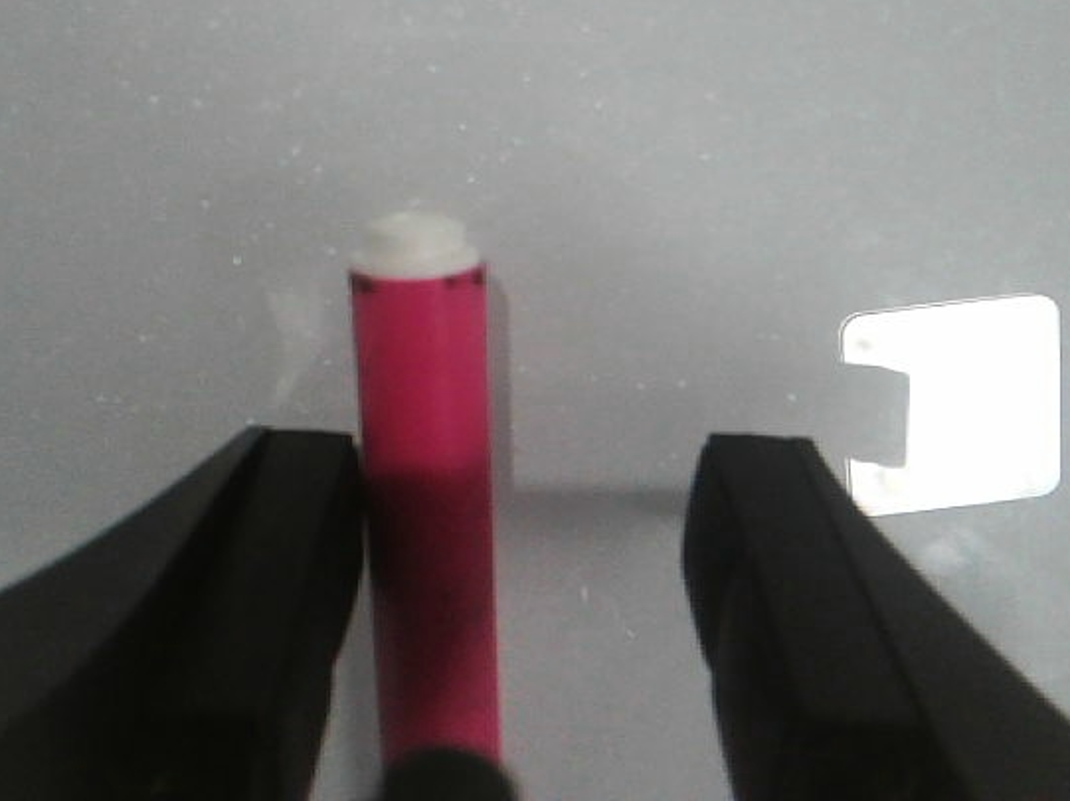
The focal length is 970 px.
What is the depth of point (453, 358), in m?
0.106
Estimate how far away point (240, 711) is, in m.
0.075
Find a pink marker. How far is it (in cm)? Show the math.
Location: (418, 277)
Opposite edges: (368, 488), (489, 484)
Apparent size = √((489 − 368)² + (488 − 484)²) = 121 px
Actual size ≈ 1.4 cm
Distance from the camera = focal length × actual size / apparent size = 970 × 1.4 / 121 = 11.2 cm
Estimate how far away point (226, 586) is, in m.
0.087
